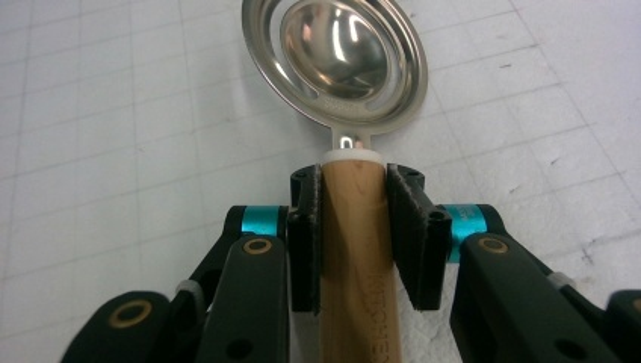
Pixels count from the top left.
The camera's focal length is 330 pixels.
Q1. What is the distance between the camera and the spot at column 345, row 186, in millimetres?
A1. 86 mm.

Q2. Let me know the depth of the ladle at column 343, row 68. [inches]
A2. 4.3 in.

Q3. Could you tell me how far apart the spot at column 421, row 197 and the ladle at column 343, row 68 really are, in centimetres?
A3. 5.7 cm.

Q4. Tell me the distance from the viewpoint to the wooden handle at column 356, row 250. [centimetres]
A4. 8.0 cm.

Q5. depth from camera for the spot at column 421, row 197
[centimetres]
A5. 7.5 cm.

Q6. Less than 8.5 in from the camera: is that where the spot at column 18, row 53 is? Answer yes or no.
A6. Yes.

